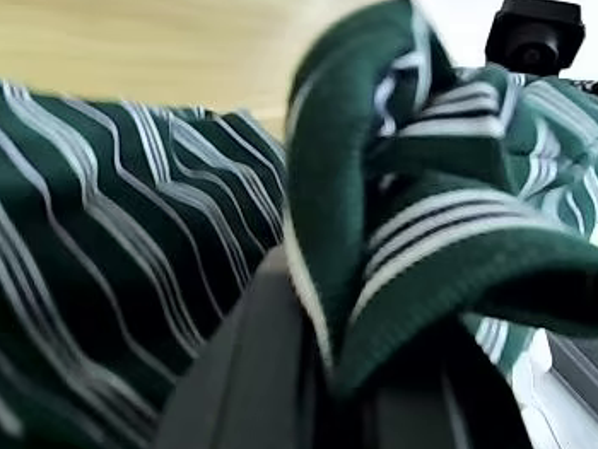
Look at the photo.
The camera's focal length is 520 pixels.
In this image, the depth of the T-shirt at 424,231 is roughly 6.3 centimetres.
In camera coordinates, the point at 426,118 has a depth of 8.4 centimetres.
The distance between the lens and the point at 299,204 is 7.1 centimetres.
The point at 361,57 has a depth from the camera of 7.9 centimetres.
